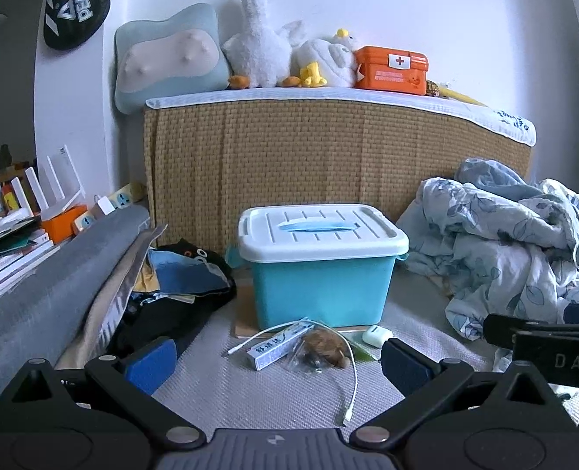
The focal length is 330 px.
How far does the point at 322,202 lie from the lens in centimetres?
78.2

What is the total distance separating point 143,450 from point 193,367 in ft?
1.394

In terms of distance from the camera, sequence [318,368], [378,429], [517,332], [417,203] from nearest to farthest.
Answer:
[378,429] → [517,332] → [318,368] → [417,203]

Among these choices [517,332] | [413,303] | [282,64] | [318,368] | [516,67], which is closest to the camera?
[517,332]

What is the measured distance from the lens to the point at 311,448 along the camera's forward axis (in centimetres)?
5.3

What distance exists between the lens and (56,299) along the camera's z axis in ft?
1.084

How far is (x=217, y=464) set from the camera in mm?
47

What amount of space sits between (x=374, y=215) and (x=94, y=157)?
2.296 ft

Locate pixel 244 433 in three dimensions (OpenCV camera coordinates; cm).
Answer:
(-0.9, 4.0, 5.7)

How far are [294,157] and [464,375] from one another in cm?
71.5

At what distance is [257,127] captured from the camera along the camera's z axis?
732 millimetres

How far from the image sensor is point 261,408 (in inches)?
14.17

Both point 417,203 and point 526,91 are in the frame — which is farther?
point 526,91

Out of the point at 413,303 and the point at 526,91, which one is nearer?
the point at 413,303

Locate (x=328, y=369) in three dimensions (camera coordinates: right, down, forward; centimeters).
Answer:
(5.6, 18.8, 42.8)

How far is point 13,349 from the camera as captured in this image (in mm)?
231

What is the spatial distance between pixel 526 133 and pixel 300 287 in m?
0.898

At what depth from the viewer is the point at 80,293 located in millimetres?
401

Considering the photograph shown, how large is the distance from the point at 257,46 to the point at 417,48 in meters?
0.501

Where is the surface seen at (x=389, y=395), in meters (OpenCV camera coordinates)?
(0.133, 0.207, 0.374)

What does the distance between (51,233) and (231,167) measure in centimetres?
44.4

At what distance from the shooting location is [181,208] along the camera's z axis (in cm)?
75.6
